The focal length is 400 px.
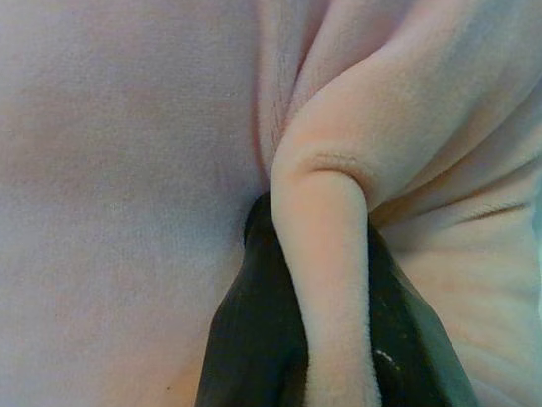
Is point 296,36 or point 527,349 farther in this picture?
point 527,349

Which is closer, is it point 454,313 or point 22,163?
point 22,163

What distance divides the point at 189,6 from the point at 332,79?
0.028 m

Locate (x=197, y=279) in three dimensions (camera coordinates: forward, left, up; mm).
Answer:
(89, 16, -16)

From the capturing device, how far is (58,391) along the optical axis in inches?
3.37

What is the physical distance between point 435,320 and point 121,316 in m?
0.062

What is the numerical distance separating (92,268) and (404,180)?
6.4 centimetres

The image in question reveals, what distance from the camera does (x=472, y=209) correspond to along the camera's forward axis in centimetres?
10.2

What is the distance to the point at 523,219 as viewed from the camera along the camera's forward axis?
0.345 feet

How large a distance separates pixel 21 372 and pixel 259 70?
0.255 ft

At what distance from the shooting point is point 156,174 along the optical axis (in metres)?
0.080

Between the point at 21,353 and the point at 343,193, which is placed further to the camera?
the point at 21,353

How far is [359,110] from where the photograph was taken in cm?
6.8

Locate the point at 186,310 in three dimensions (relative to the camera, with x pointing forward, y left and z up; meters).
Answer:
(0.089, 0.018, -0.023)

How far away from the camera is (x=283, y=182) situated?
68mm

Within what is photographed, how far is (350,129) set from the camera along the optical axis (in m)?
0.067

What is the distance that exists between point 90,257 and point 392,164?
0.061 metres

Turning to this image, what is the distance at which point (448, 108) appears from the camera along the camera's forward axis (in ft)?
0.240

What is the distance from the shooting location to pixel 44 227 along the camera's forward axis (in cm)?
7.9

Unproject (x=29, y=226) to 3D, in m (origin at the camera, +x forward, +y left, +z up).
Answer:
(0.078, 0.046, -0.004)
